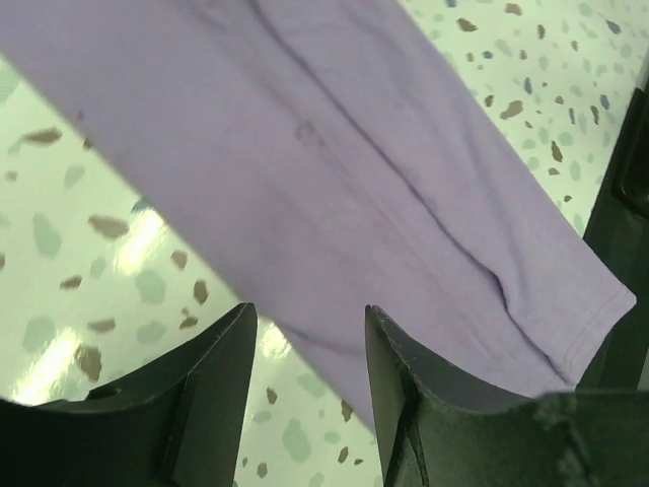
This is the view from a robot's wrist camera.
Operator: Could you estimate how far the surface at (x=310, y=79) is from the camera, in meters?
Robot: Close to 0.276 meters.
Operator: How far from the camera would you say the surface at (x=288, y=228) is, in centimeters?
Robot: Maybe 26.0 centimeters.
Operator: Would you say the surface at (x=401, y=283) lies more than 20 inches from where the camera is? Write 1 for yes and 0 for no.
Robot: 0
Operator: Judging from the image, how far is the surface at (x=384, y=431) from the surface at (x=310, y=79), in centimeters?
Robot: I get 24.4 centimeters.
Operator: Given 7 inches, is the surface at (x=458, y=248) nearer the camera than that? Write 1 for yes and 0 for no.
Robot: 0
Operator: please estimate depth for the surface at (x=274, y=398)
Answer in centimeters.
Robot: It's about 24.6 centimeters away.
